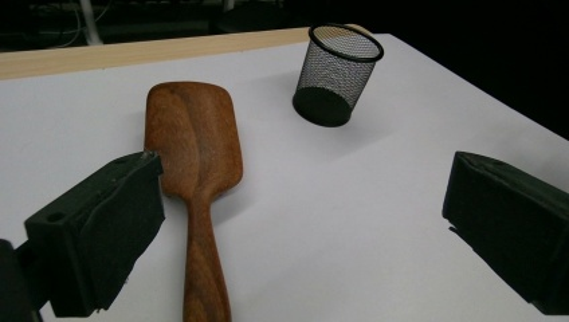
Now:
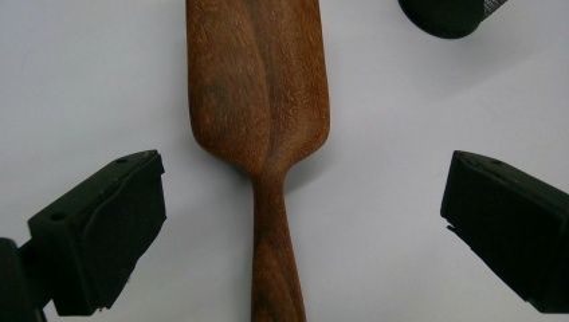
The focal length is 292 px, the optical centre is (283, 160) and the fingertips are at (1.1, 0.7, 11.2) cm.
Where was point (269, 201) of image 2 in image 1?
[199, 216]
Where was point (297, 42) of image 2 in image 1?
[217, 122]
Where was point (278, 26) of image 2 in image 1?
[204, 114]
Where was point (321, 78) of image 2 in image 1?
[234, 142]
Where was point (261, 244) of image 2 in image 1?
[192, 246]
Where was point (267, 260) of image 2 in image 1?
[196, 257]
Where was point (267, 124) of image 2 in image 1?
[196, 166]
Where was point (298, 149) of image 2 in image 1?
[219, 182]
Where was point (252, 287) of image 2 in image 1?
[185, 280]
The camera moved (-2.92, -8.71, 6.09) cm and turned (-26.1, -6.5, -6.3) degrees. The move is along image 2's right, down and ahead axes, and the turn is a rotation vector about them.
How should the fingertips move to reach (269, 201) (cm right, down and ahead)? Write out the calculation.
Match in image 1: (199, 216)
Lens distortion: small
With the camera's turn undone = (199, 216) rotated by (26.1, 6.5, 6.3) degrees = (235, 73)
Shift in y = 73 - 201 = -128 px
Pixels from centre = 73 - 160 = -87 px
Depth = (focal length · move down - pixels from centre · move ahead) / shift = (292 · (-8.71) - (-87) · 6.09) / (-128) = (-2543.32 - (-529.83)) / (-128) = -2013.49 / (-128) = 15.7 cm
Right of the camera = (x - centre x) · depth / focal length = (269 - 283) · 15.7 / 292 = -0.8 cm
Down from the camera = (y - centre y) · depth / focal length = (201 - 160) · 15.7 / 292 = 2.2 cm
From the fingertips = (right, down, depth) - fingertips = (-0.8, 2.2, 15.7) - (1.1, 0.7, 11.2) = (-1.9, 1.5, 4.5) cm
Would the fingertips close on that exact spot? no
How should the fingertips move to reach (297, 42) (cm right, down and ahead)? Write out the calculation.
Match in image 1: (217, 122)
Lens distortion: small
With the camera's turn undone = (217, 122) rotated by (26.1, 6.5, 6.3) degrees = (256, -38)
Shift in y = -38 - 42 = -80 px
Pixels from centre = -38 - 160 = -198 px
Depth = (focal length · move down - pixels from centre · move ahead) / shift = (292 · (-8.71) - (-198) · 6.09) / (-80) = (-2543.32 - (-1205.82)) / (-80) = -1337.5 / (-80) = 16.7 cm
Right of the camera = (x - centre x) · depth / focal length = (297 - 283) · 16.7 / 292 = 0.8 cm
Down from the camera = (y - centre y) · depth / focal length = (42 - 160) · 16.7 / 292 = -6.7 cm
From the fingertips = (right, down, depth) - fingertips = (0.8, -6.7, 16.7) - (1.1, 0.7, 11.2) = (-0.3, -7.4, 5.5) cm
Would the fingertips close on that exact spot? no
